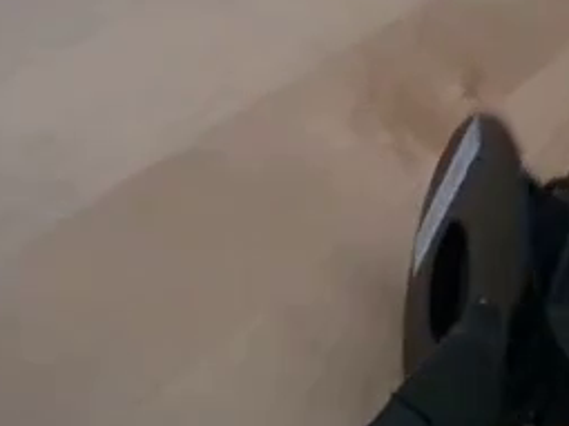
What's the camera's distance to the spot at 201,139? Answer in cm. ~19.4 cm.
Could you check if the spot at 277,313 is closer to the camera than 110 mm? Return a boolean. False
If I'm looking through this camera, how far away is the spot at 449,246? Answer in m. ~0.141 m.
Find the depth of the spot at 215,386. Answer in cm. ~15.9 cm.
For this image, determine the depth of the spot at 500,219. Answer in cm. ~12.8 cm.
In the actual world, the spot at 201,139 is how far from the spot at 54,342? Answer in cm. ~6.1 cm.
